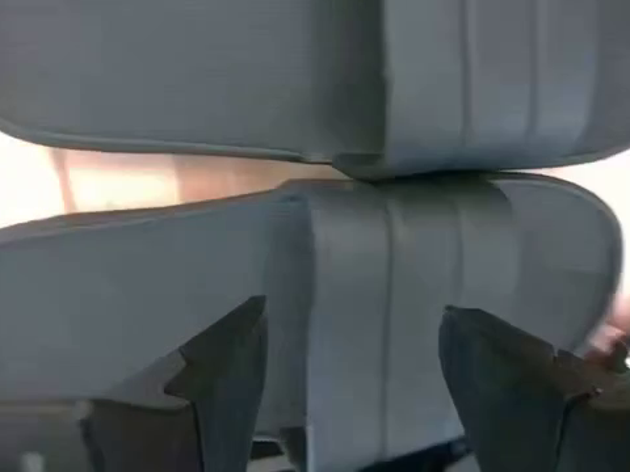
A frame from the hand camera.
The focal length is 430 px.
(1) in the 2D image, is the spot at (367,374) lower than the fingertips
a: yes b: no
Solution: a
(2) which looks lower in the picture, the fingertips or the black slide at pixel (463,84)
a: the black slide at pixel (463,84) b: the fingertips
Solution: b
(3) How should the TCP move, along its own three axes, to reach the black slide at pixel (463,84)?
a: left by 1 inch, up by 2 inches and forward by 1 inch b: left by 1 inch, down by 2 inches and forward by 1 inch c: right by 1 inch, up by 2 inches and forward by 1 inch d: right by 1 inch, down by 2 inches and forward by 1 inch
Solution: c
